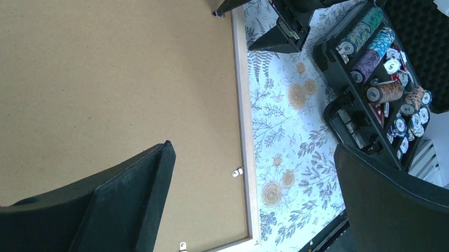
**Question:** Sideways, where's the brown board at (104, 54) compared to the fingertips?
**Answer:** About 173 mm left.

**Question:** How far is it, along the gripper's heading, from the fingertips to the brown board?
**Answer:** Approximately 176 mm.

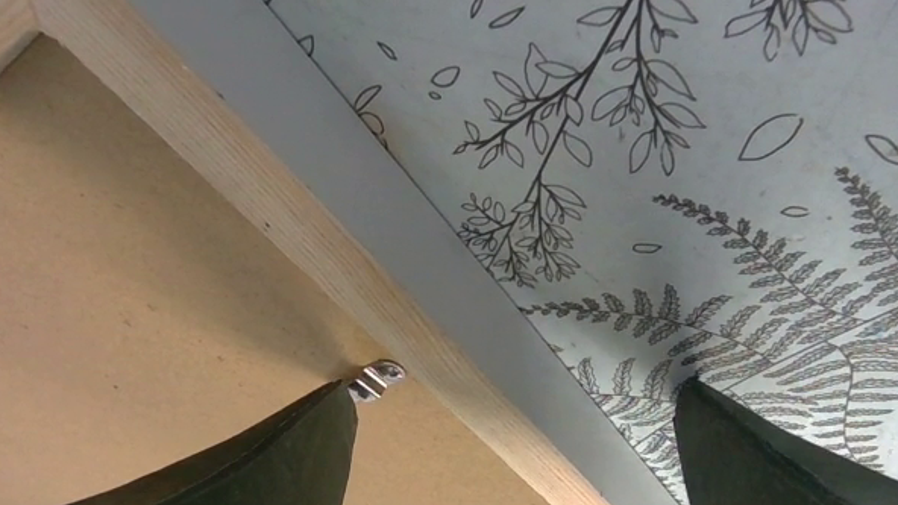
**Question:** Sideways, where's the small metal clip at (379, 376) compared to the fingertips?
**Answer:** About 31 mm left.

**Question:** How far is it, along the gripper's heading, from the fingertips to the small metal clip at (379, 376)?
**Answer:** Approximately 6 mm.

